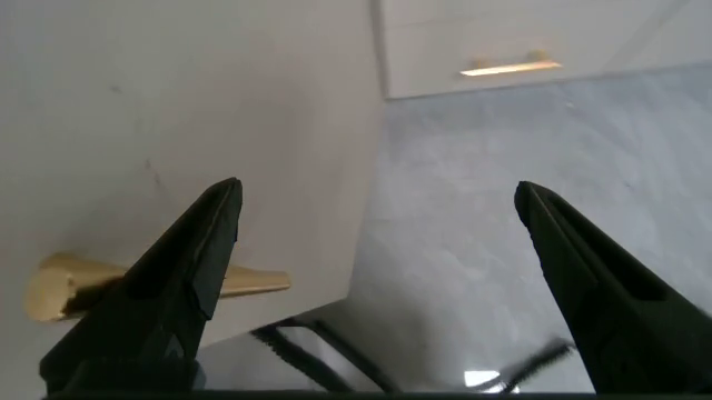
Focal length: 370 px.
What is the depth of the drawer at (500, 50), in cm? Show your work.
True size ≈ 40.2 cm
Opposite edges: (387, 65), (656, 30)
Size in the image = √((656 − 387)² + (65 − 30)²) = 271 px
Depth = focal length × true size / size in the image = 370 × 40.2 / 271 = 54.9 cm
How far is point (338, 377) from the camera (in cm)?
50.3
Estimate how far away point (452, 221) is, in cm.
75.5
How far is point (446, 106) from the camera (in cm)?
78.4
